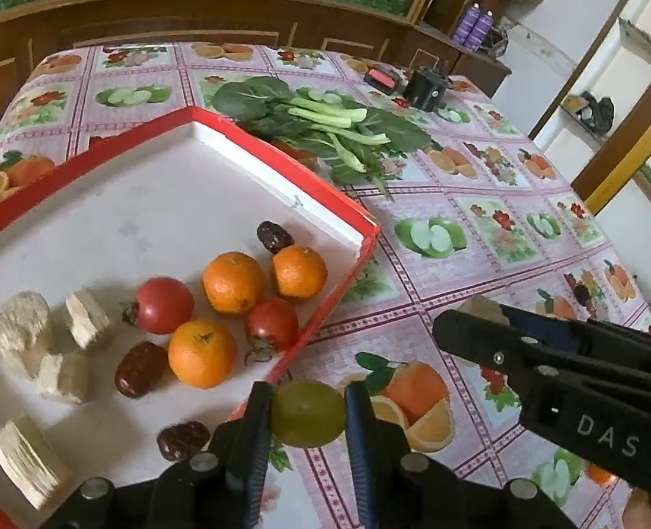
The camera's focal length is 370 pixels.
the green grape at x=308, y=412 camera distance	4.0 inches.
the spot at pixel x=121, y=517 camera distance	2.2 inches.
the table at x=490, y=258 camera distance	13.5 inches.
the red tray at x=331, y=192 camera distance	10.7 inches.
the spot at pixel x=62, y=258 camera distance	7.4 inches.
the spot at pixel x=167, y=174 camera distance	10.4 inches.
